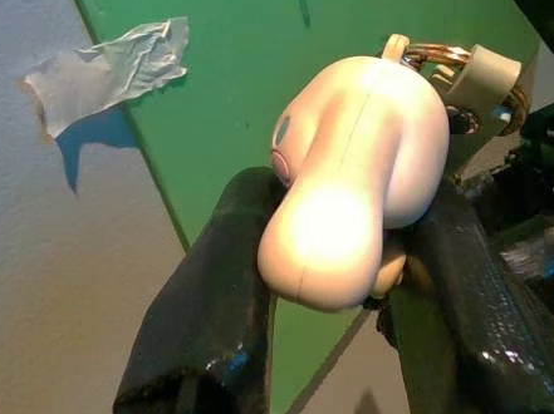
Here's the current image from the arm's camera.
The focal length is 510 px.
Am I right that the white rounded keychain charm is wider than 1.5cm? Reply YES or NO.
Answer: YES
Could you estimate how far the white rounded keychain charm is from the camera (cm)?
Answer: The depth of the white rounded keychain charm is 6.9cm.
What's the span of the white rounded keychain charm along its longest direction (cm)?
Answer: A ruler laid along the white rounded keychain charm would read about 3.8cm.
